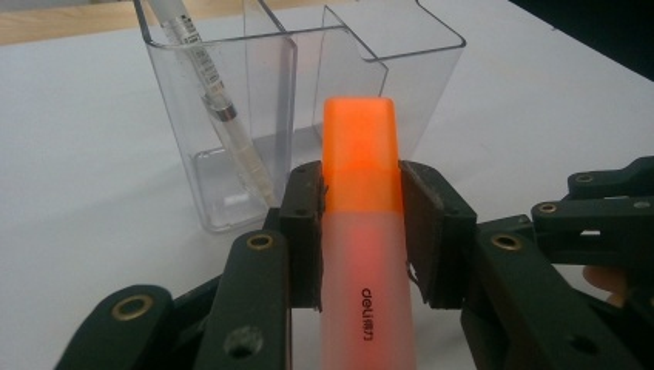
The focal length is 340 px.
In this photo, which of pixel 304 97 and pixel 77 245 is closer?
pixel 304 97

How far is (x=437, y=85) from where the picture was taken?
15.6cm

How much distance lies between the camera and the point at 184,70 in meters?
0.097

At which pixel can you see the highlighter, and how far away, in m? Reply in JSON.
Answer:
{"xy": [363, 232], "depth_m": 0.083}

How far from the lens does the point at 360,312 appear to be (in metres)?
0.074

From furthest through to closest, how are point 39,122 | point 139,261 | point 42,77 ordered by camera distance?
point 42,77 > point 39,122 > point 139,261

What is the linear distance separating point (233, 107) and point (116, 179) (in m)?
0.113

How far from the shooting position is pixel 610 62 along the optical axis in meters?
0.355

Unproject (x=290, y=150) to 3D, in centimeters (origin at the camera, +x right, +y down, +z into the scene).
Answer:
(-1.6, -1.5, 14.4)

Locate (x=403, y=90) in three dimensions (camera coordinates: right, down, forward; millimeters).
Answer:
(34, -42, 148)

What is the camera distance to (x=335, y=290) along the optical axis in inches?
3.04

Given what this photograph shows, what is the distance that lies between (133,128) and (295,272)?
7.30 inches

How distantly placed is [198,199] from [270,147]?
0.042m

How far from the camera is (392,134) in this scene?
9.8 centimetres

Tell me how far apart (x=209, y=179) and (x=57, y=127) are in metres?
0.138

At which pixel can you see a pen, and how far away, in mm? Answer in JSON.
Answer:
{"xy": [215, 108], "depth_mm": 112}

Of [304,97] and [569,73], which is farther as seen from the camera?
[569,73]

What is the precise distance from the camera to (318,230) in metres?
0.076

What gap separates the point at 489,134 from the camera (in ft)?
0.815
